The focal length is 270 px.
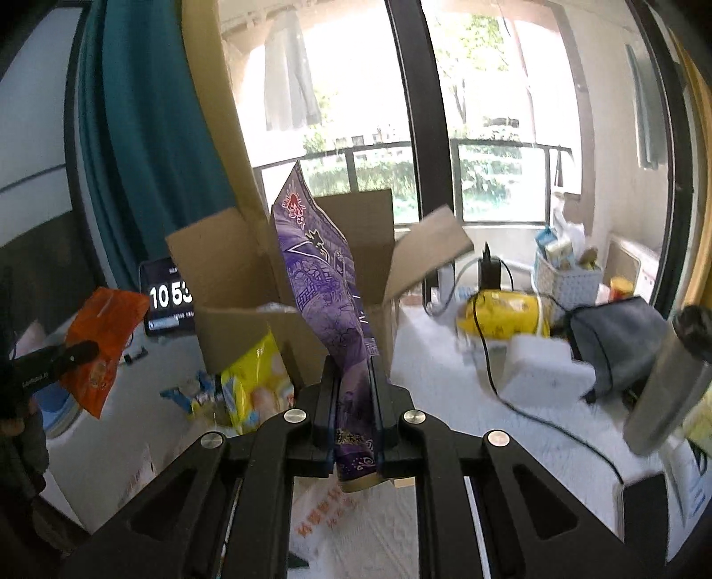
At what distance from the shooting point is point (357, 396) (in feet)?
0.328

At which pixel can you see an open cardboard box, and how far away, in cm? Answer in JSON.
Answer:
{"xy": [232, 267], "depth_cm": 45.3}

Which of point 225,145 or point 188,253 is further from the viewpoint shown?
point 225,145

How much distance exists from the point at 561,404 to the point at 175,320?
0.696 m

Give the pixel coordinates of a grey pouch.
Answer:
[623,338]

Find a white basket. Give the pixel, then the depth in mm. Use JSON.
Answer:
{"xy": [565, 276], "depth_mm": 313}

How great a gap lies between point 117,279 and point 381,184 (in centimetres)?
173.1

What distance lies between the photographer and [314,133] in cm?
174.3

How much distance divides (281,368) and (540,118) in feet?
7.755

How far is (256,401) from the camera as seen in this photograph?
208 millimetres

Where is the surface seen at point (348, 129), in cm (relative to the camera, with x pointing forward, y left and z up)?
(169.7, 2.8, 114.5)

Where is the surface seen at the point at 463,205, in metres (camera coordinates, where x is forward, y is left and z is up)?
(1.857, -0.833, 0.646)

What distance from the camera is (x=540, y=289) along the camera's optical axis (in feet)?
1.250

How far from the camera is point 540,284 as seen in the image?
381 mm

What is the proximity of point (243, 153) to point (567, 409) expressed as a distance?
2.176ft

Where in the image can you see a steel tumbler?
(668,382)

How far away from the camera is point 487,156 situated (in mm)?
1642

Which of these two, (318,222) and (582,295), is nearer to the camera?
(318,222)

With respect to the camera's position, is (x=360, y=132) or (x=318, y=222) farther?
(x=360, y=132)

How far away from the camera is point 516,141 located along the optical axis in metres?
1.530

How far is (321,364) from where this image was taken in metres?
0.312

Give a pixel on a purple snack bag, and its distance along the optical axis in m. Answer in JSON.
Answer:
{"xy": [318, 271], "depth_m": 0.103}

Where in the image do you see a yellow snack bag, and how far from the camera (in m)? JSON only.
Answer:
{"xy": [253, 382], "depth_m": 0.220}
